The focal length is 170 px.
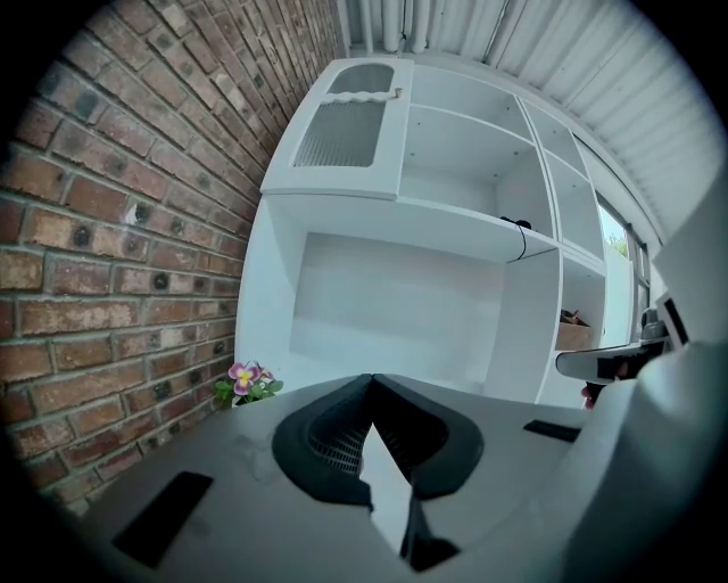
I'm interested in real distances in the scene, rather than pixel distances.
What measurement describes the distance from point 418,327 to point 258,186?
2.327ft

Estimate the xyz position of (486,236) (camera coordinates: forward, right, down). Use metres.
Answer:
(0.344, 0.275, -0.128)

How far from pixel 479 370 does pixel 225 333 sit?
89.6 centimetres

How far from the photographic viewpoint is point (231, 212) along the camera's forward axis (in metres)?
0.36

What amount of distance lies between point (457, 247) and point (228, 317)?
70.0 cm

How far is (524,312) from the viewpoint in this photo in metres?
0.37

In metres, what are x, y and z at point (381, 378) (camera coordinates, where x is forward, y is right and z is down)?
(0.098, 0.008, 0.053)

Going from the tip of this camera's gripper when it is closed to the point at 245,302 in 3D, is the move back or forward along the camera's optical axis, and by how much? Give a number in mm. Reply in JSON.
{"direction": "forward", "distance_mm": 207}

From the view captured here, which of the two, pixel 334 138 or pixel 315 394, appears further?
pixel 334 138

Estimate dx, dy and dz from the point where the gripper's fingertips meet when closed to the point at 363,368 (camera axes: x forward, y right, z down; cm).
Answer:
(49.7, -2.5, 23.4)

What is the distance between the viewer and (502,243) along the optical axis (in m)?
0.35

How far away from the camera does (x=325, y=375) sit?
51.2cm

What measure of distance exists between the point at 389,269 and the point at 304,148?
45.3 cm

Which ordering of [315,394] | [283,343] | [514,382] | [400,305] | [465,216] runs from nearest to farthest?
1. [315,394]
2. [465,216]
3. [514,382]
4. [283,343]
5. [400,305]

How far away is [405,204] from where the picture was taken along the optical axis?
11.84 inches

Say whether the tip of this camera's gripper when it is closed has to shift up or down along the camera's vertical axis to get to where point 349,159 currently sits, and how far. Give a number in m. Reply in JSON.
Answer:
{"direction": "up", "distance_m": 0.323}

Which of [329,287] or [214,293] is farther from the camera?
[329,287]

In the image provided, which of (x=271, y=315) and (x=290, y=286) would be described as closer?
(x=271, y=315)

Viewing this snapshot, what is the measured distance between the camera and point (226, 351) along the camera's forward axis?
0.41 metres

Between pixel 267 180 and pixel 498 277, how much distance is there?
0.82 meters

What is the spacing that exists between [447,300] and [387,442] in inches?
23.39

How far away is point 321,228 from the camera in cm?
50.4

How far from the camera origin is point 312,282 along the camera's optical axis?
63.3cm

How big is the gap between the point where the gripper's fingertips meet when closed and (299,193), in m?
0.35

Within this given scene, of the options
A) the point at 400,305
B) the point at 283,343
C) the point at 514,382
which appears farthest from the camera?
the point at 400,305

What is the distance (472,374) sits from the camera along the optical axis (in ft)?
1.91

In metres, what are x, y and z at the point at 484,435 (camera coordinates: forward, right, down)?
(0.041, 0.039, 0.049)
